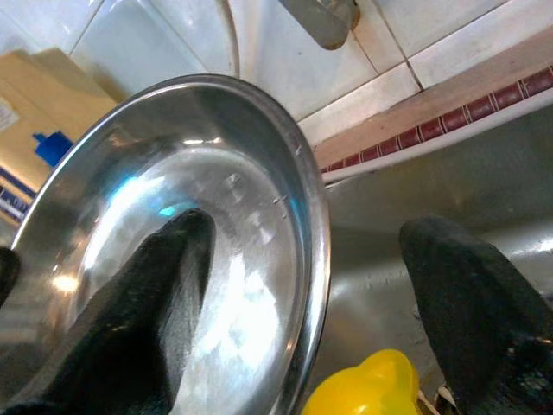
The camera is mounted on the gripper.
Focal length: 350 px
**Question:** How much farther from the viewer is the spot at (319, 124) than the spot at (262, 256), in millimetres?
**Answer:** 274 mm.

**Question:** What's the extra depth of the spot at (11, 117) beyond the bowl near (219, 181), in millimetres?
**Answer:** 179 mm.

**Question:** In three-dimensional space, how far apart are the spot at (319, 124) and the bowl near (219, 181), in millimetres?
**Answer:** 273 mm.

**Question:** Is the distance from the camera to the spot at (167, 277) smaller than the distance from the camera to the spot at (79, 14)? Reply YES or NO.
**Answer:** YES.

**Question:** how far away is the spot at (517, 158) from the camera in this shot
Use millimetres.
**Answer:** 268 mm.

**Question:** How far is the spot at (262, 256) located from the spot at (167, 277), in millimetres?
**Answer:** 68 mm.

